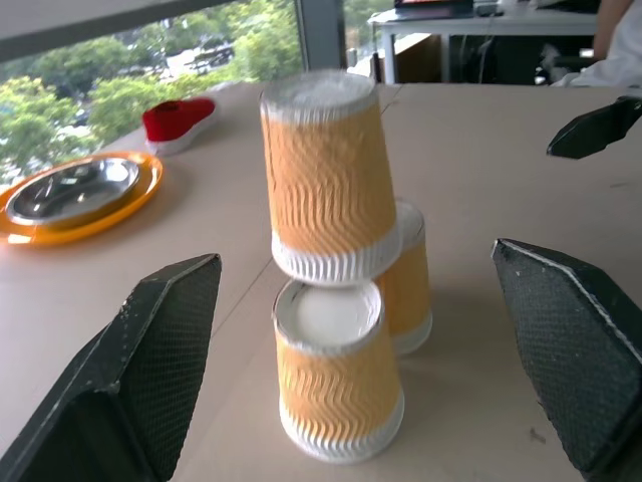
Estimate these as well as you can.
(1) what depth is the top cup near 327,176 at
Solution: 15.9cm
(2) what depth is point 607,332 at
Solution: 6.2cm
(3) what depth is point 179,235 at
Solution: 39.8cm
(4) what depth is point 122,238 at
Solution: 40.6cm
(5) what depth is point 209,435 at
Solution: 22.8cm
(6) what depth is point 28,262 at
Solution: 38.9cm
